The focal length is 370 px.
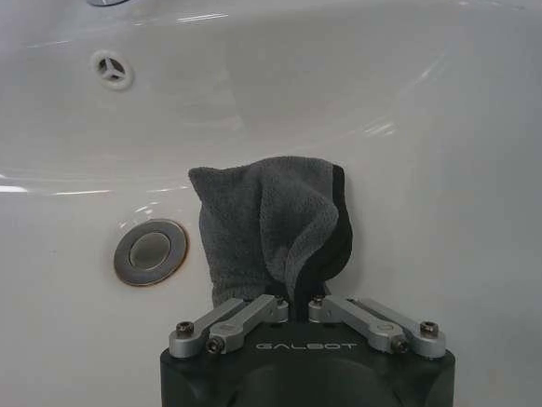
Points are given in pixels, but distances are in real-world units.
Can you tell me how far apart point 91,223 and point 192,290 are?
0.11m

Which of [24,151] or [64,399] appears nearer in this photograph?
[64,399]

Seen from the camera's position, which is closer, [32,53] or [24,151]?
[32,53]

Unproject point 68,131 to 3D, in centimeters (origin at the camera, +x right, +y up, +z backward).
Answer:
(-15.5, 5.5, -27.7)

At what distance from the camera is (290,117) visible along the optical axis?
0.830 ft

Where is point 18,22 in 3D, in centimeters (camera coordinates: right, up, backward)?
(-17.8, 12.7, -25.6)

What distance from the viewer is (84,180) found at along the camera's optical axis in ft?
0.97

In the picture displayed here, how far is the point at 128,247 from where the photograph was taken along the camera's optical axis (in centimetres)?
28.1

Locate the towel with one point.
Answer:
(270,226)

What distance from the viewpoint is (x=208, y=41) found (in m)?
0.23

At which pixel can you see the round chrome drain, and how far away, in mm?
[150,252], 276 mm

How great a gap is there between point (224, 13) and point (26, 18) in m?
0.15

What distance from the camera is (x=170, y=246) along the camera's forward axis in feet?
0.90

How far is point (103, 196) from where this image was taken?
29.4 cm

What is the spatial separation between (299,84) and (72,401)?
252mm

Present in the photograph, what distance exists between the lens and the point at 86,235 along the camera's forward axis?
0.951 feet

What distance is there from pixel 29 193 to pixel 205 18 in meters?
0.21

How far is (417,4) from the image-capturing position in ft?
0.65
